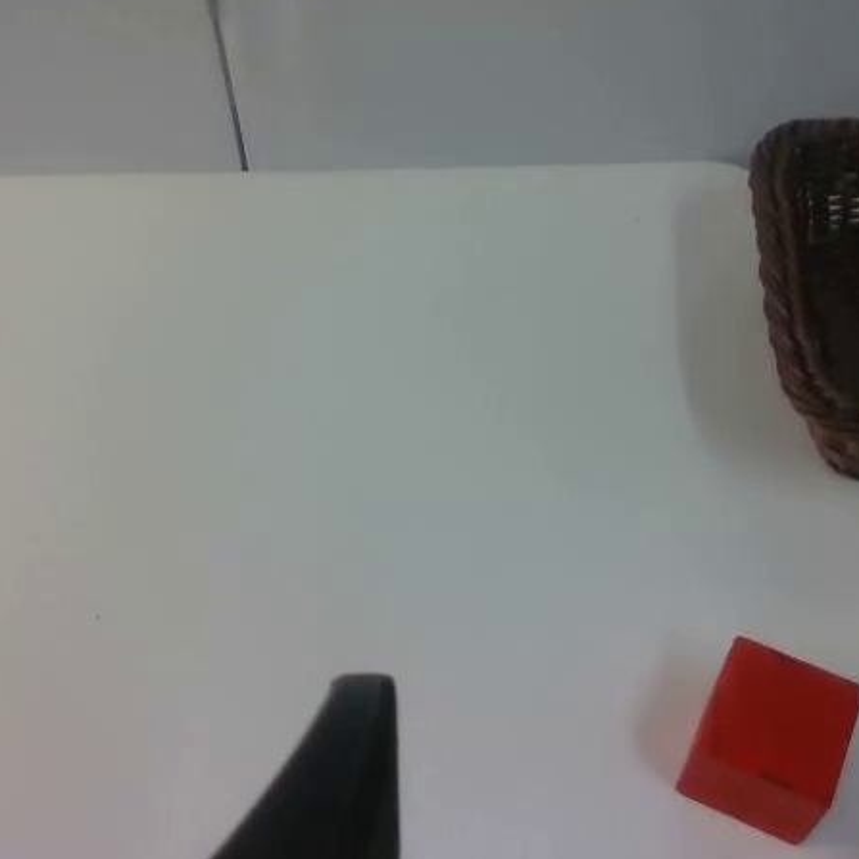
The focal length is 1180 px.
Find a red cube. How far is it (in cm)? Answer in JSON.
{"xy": [767, 750], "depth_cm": 41.9}
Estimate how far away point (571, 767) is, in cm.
46.5
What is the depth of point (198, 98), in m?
0.627
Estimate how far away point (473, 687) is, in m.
0.485
